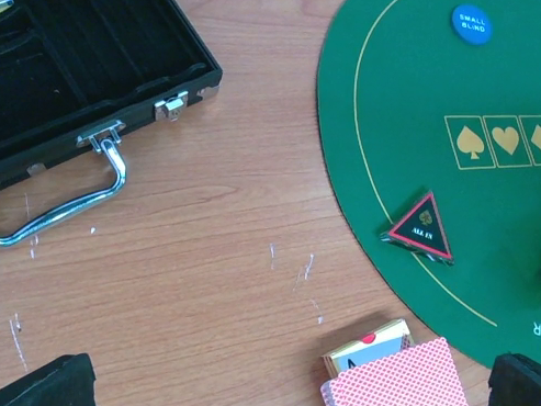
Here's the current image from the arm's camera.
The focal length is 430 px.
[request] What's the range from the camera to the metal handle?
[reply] roughly 29.1 centimetres
